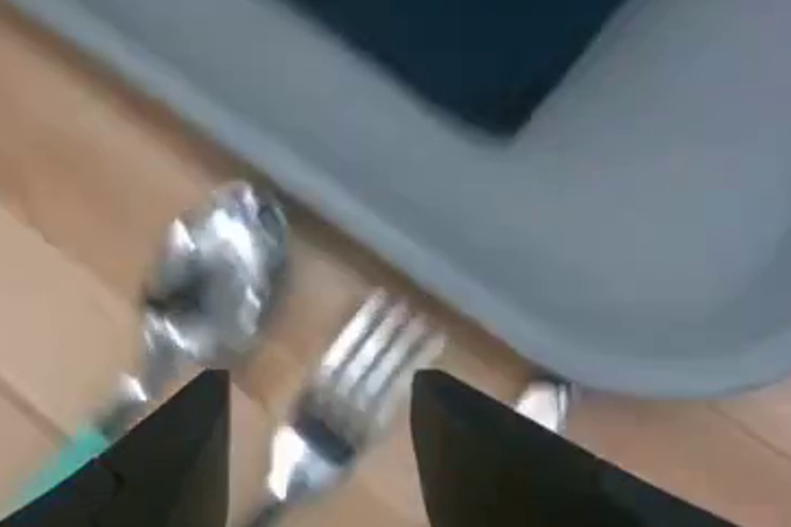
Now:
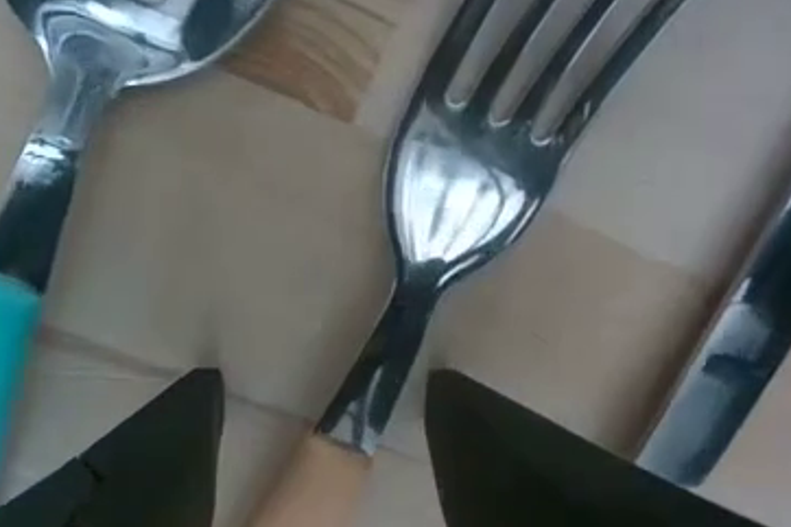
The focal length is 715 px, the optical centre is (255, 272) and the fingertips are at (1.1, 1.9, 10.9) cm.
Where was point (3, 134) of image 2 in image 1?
[112, 370]
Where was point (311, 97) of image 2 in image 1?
[253, 395]
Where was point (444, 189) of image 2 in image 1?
[299, 451]
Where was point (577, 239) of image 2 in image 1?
[361, 503]
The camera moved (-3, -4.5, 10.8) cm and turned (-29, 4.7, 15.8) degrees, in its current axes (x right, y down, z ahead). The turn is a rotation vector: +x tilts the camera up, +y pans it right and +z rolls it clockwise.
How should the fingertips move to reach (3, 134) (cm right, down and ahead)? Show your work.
Match in image 1: (112, 370)
Lens distortion: small
Without the rotation = (112, 370) rotated by (29, -4.7, -15.8) degrees = (23, 46)
Shift in y = 46 - 134 = -88 px
Pixels from centre = 46 - 272 = -226 px
Depth = (focal length * move down - pixels from centre * move ahead) / shift = (715 * (-4.5) - (-226) * 10.8) / (-88) = (-3217.5 - (-2440.8)) / (-88) = -776.7 / (-88) = 8.8 cm
Right of the camera = (x - centre x) * depth / focal length = (3 - 255) * 8.8 / 715 = -3.1 cm
Down from the camera = (y - centre y) * depth / focal length = (134 - 272) * 8.8 / 715 = -1.7 cm
Offset = (right, down, depth) - fingertips = (-3.1, -1.7, 8.8) - (1.1, 1.9, 10.9) = (-4.2, -3.6, -2.1) cm
Between the fingers? no
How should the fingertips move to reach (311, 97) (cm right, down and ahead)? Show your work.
Match in image 1: (253, 395)
Lens distortion: small
Without the rotation = (253, 395) rotated by (29, -4.7, -15.8) degrees = (175, 31)
Shift in x = 175 - 311 = -136 px
Pixels from centre = 175 - 255 = -80 px
Depth = (focal length * move right - pixels from centre * move ahead) / shift = (715 * (-3) - (-80) * 10.8) / (-136) = (-2145 - (-864)) / (-136) = -1281 / (-136) = 9.4 cm
Right of the camera = (x - centre x) * depth / focal length = (311 - 255) * 9.4 / 715 = 0.7 cm
Down from the camera = (y - centre y) * depth / focal length = (97 - 272) * 9.4 / 715 = -2.3 cm
Offset = (right, down, depth) - fingertips = (0.7, -2.3, 9.4) - (1.1, 1.9, 10.9) = (-0.4, -4.2, -1.5) cm
Between the fingers? no
